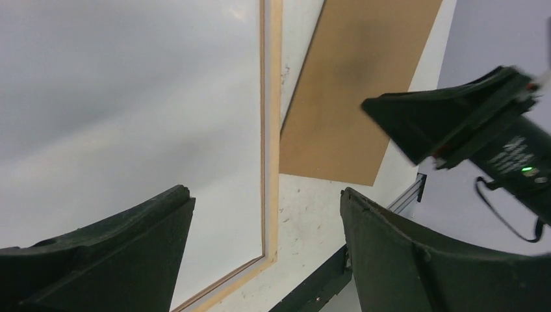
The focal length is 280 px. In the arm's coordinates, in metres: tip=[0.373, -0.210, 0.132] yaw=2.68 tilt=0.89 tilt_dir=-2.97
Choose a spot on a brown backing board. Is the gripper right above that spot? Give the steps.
Brown backing board: at (371, 32)
Going straight down, the gripper lands at: (164, 137)
Gap right in the picture ≈ 0.308 m
Gap up in the picture ≈ 0.082 m
Picture right, in the arm's axes = (cos(yaw), sin(yaw)) = (cos(2.68), sin(2.68)) = (-0.895, 0.445)
Picture up, in the arm's axes = (-sin(yaw), cos(yaw)) = (-0.445, -0.895)
Move = gap right * picture right + gap up * picture up = 0.308 * (-0.895, 0.445) + 0.082 * (-0.445, -0.895) = (-0.312, 0.064) m
Goal = tip + move = (0.373, -0.210) + (-0.312, 0.064) = (0.061, -0.146) m
Distance to move = sqrt((-0.312)^2 + 0.064^2) = 0.318 m
Lined up (within 0.02 m)? 0.318 >= 0.02, so no
